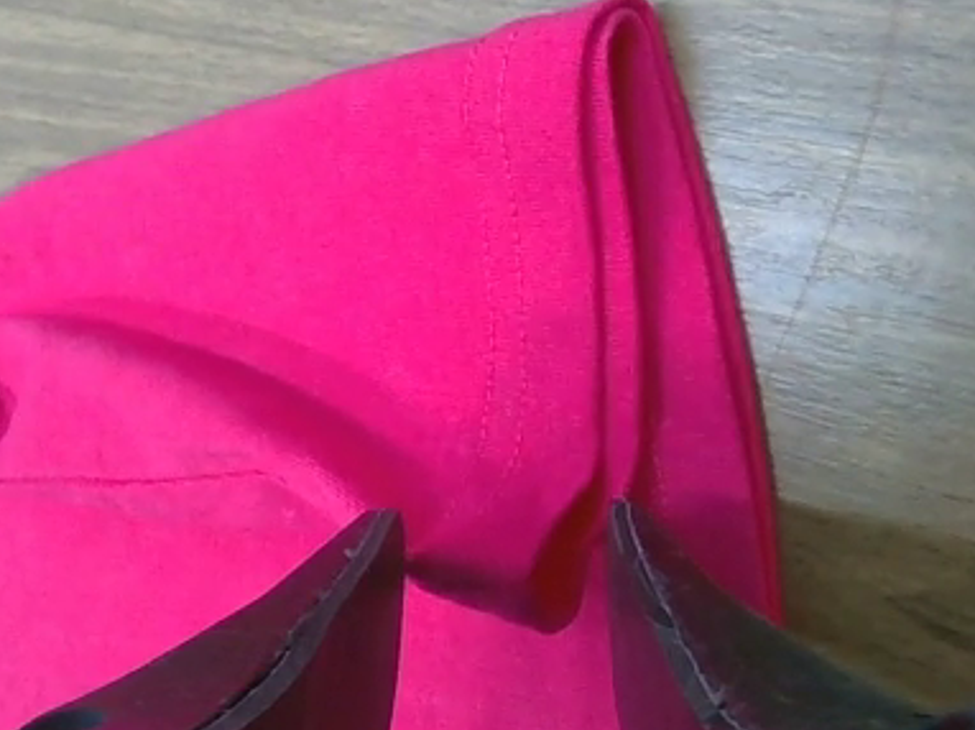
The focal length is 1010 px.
the cloth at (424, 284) horizontal side vs hand ... left
the cloth along-axis offset from the jaw tips ... 4 cm
